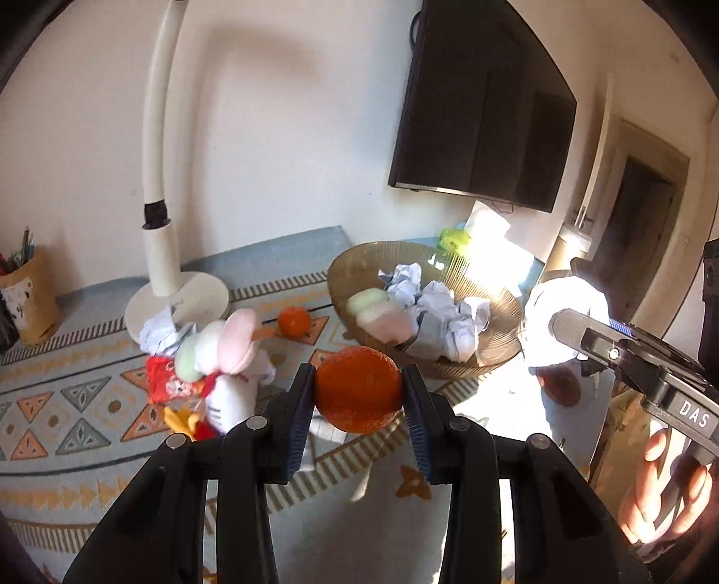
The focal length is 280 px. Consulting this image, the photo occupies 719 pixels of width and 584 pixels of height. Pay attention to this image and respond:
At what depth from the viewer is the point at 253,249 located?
1.473 feet

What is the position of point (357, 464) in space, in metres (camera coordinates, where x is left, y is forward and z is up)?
(-0.001, 0.215, -0.146)

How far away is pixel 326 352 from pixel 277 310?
0.099 metres

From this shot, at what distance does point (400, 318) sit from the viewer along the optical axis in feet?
0.961

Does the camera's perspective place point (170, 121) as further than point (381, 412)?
Yes

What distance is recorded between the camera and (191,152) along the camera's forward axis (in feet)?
0.994

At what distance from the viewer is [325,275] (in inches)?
18.21

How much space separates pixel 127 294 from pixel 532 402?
0.608 m

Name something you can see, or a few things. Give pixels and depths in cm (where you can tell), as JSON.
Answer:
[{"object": "red snack packet", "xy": [168, 380], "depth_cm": 21.7}, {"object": "brown glass bowl", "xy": [494, 355]}, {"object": "white desk lamp", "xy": [166, 252], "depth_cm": 29.4}, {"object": "white bottle", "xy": [229, 404], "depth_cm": 17.0}, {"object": "pencil cup", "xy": [27, 301]}]

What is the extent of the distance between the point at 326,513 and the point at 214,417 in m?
0.117

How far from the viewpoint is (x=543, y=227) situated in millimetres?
1222

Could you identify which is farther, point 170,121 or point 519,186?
point 519,186

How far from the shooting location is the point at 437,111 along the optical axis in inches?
14.82

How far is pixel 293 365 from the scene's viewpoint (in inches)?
11.74

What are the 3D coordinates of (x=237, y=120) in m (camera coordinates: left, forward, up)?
(0.174, 0.314, 0.262)

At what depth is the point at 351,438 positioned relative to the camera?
0.236 meters

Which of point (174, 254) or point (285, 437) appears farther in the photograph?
point (174, 254)

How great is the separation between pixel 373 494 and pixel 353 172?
498 mm
